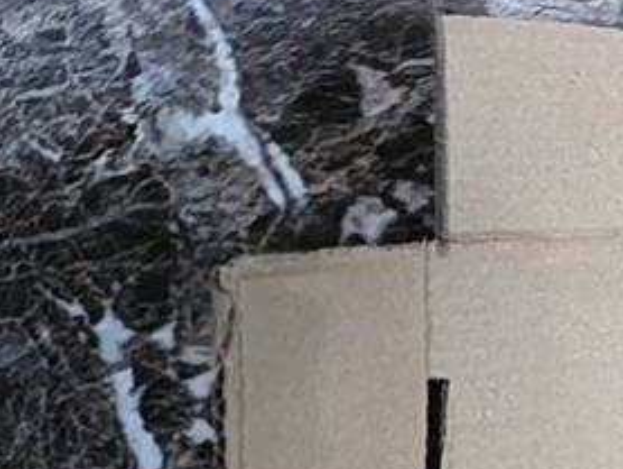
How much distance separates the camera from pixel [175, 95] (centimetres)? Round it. 19 cm
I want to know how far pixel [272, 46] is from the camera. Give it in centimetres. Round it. 20 cm
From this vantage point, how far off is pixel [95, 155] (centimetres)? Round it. 18 cm
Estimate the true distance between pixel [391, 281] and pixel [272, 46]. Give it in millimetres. 67 mm
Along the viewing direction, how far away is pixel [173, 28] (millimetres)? 190 mm
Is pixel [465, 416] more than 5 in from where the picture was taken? Yep
